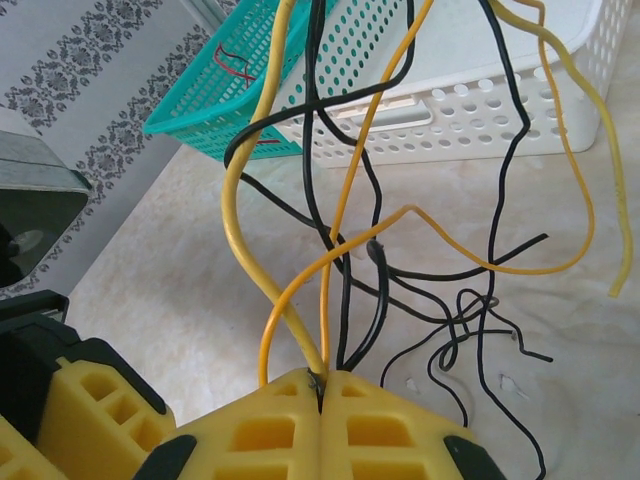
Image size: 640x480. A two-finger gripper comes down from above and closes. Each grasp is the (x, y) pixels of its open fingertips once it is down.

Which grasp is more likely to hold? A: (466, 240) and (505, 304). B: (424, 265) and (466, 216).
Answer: B

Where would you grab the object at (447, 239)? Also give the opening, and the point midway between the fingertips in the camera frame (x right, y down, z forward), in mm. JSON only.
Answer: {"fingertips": [[455, 279], [483, 239]], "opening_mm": 31, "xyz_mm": [92, 9, 240]}

